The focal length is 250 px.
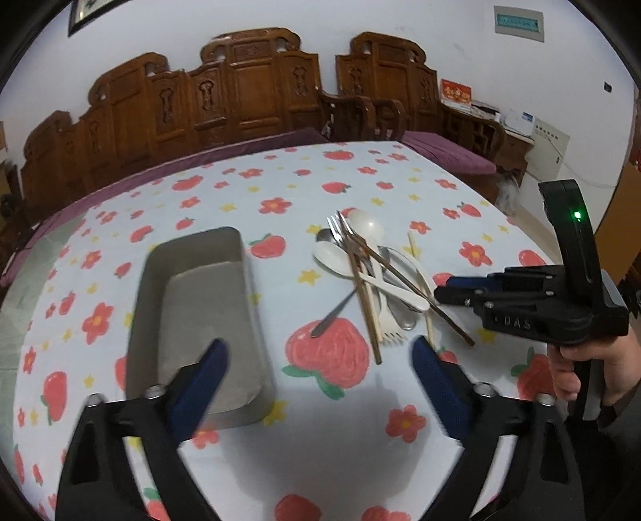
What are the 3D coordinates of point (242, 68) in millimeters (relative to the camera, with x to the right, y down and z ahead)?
(-394, -1032, 882)

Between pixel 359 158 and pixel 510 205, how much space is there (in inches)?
58.74

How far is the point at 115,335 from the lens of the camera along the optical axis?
223 mm

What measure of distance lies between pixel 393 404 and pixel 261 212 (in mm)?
339

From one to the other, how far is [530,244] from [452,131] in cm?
123.8

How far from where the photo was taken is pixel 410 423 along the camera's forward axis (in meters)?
0.173

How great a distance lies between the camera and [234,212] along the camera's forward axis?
0.394 m

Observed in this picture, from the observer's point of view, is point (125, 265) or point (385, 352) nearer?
point (385, 352)

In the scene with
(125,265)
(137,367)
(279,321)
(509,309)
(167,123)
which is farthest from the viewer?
(167,123)

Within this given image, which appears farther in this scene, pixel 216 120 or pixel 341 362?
pixel 216 120

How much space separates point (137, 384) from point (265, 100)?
4.270ft

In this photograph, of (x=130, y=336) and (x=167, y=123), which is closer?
(x=130, y=336)

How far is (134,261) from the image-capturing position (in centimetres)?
31.6

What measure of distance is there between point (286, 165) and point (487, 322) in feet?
1.732

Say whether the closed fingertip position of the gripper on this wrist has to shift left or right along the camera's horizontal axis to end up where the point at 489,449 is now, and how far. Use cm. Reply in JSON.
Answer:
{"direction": "right", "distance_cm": 4.6}

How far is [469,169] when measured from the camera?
2.915ft

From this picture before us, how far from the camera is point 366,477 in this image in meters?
0.142

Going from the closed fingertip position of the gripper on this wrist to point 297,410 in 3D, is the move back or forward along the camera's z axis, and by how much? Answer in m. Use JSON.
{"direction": "forward", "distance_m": 0.055}

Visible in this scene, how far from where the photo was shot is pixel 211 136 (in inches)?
40.38

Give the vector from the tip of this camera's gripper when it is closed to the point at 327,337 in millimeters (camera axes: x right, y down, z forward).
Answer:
(7, 29, 106)

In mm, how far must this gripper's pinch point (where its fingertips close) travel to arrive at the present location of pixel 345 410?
101

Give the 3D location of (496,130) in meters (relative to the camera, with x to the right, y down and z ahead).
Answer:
(0.905, -0.731, 0.865)

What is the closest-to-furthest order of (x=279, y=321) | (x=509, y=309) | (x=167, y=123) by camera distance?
(x=509, y=309) → (x=279, y=321) → (x=167, y=123)

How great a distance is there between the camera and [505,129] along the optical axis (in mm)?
993

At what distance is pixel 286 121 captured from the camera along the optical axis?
43.14 inches

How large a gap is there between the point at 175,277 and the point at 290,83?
1.212m

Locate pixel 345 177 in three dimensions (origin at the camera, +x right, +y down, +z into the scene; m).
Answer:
(0.053, -0.197, 0.483)
